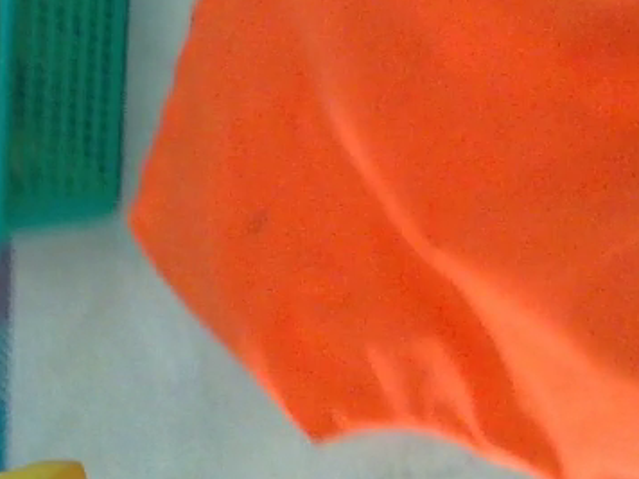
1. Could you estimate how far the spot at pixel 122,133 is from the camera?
about 21.6 inches
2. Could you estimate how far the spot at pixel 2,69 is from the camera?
about 17.8 inches
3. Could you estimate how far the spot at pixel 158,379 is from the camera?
about 19.9 inches
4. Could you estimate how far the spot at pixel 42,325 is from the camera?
about 25.4 inches
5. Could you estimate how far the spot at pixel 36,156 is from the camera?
about 18.9 inches
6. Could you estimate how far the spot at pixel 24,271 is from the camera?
about 26.7 inches
